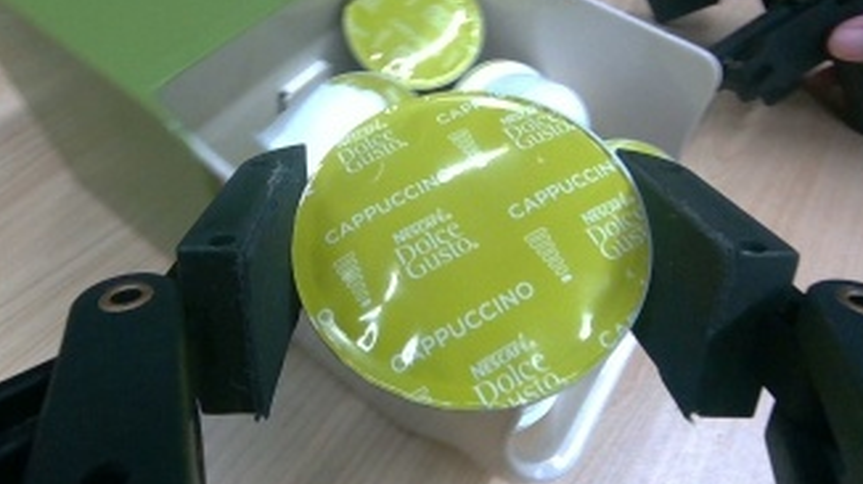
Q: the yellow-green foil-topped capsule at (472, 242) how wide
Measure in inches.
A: 2.0
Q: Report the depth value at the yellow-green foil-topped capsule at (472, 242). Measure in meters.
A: 0.078
